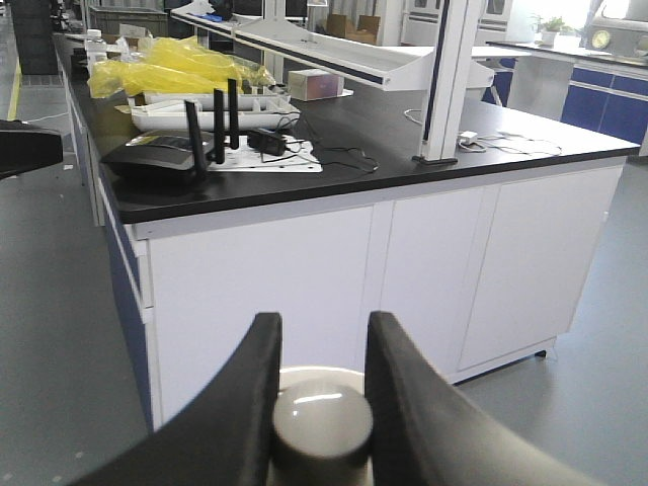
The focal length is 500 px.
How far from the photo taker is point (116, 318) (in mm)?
1809

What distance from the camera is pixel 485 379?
1652mm

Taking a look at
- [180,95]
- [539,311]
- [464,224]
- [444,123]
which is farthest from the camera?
[539,311]

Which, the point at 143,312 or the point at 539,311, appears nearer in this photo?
the point at 143,312

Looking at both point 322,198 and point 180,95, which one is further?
point 180,95

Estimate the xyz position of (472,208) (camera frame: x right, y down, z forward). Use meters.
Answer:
(0.375, -0.053, 1.271)

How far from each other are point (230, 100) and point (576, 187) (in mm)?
1003

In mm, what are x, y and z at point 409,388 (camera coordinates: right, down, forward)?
(15, 28, 89)

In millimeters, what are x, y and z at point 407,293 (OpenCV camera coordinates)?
(215, 167, 1298)

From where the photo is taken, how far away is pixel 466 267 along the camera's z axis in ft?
4.48

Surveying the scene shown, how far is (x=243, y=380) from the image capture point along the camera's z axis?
0.09 metres

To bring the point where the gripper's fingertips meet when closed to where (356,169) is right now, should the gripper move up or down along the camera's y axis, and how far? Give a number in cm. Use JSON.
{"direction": "up", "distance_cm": 16.4}

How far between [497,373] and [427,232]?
728mm

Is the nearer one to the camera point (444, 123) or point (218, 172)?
point (218, 172)

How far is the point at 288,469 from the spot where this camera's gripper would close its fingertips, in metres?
0.03

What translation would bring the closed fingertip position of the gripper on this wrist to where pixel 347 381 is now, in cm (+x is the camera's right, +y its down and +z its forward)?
(0.6, 0.9, 0.8)

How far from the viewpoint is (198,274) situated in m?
0.98

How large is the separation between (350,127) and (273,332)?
1389 mm

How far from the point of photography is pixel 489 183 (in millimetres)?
1261

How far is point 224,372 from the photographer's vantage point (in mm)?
95

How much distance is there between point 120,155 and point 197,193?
175mm

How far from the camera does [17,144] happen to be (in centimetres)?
32.8

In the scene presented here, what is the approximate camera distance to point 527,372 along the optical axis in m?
1.70

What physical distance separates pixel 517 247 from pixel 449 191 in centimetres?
37.0

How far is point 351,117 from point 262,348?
151.7cm

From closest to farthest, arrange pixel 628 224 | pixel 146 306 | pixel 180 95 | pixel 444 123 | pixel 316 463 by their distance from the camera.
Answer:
pixel 316 463 → pixel 146 306 → pixel 444 123 → pixel 180 95 → pixel 628 224

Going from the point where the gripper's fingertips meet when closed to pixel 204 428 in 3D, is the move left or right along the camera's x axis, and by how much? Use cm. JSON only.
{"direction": "left", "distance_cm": 1.8}
